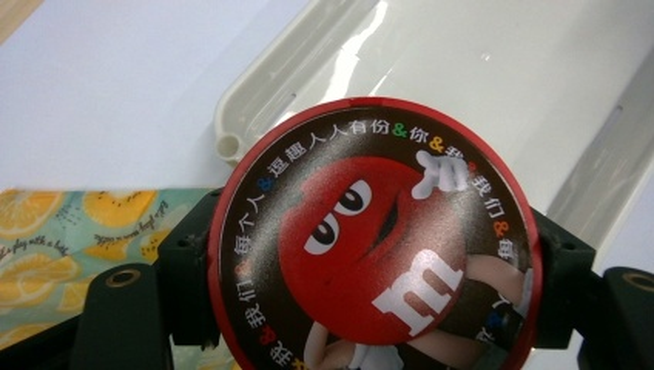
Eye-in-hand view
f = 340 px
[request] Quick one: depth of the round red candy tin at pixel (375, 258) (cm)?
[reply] 6.8 cm.
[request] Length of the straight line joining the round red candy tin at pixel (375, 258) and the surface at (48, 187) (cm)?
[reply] 25.2 cm.
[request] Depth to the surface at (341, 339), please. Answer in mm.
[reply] 67 mm.
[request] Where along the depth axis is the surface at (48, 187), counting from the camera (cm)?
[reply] 22.4 cm.
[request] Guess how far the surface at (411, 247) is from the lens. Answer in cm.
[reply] 6.8 cm.
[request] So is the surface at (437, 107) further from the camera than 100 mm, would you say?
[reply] Yes.
